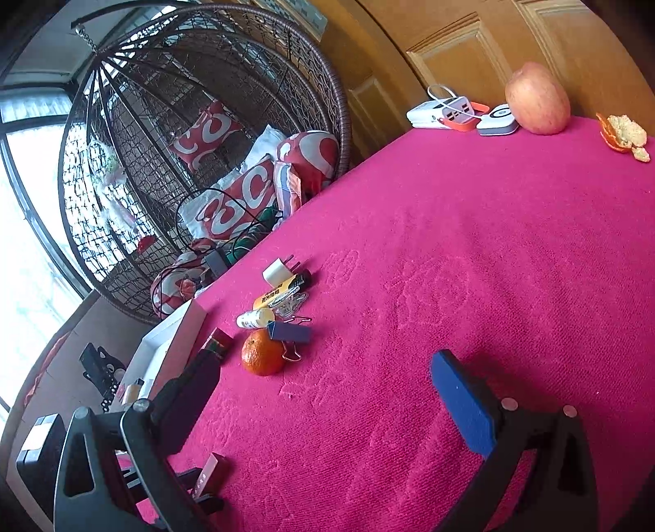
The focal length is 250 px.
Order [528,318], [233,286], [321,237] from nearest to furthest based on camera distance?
[528,318]
[321,237]
[233,286]

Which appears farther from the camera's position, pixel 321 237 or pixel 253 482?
pixel 321 237

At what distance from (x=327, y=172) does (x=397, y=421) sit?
47.5 centimetres

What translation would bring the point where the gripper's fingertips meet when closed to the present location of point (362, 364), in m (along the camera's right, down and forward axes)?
(0.023, 0.020, 0.024)

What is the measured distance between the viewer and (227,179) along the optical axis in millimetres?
986

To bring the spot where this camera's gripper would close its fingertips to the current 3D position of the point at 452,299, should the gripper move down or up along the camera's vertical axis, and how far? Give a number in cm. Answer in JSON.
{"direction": "up", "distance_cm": 2.2}

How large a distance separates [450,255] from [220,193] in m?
0.95

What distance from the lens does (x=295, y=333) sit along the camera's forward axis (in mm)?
196

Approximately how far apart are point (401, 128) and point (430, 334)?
0.64m

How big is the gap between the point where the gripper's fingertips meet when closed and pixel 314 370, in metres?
0.06

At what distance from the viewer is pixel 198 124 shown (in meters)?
0.82

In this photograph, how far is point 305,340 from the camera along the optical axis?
201 mm

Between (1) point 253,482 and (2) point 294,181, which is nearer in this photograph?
(1) point 253,482

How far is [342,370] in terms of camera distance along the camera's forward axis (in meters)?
0.16

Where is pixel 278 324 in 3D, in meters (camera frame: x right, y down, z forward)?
(-0.036, 0.037, 0.191)

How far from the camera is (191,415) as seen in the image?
7.3cm

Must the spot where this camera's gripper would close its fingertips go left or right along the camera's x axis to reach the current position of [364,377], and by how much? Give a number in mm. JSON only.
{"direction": "right", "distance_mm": 23}

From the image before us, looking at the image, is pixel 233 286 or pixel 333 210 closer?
pixel 333 210

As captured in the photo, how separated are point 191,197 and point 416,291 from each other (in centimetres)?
113.1

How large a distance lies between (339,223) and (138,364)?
21.17 inches

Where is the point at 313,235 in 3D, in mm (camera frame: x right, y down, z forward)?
(-17, -59, 359)

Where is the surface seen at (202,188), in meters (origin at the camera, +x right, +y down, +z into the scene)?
(-0.568, -0.410, 1.019)

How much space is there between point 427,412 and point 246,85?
112.8 cm

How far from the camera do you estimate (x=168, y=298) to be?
23.18 inches

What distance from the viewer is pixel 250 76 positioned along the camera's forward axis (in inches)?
27.94

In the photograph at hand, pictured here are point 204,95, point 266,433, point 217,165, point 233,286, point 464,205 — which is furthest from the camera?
point 217,165

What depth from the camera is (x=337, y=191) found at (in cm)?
43.4
